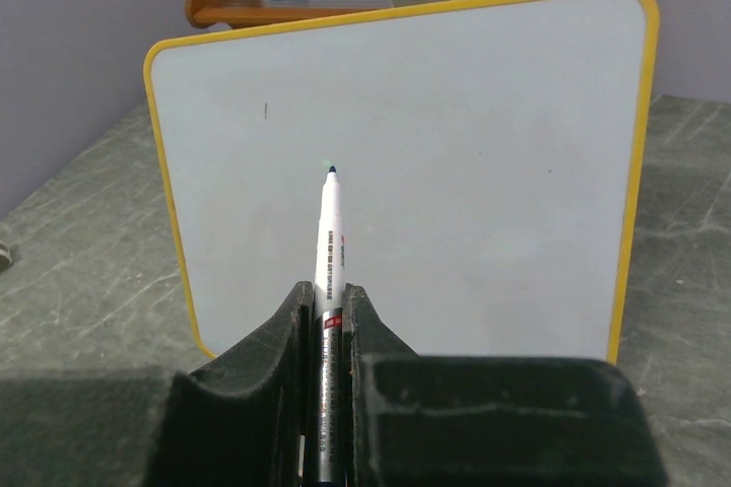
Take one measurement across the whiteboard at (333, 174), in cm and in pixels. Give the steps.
Actual size ≈ 34.7 cm
Edge pixels: (163, 172), (637, 180)
Apparent size = √((637 - 163)² + (180 - 172)²) = 474 px
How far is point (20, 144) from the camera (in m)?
0.67
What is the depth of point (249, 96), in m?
0.32
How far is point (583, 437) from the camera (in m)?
0.03
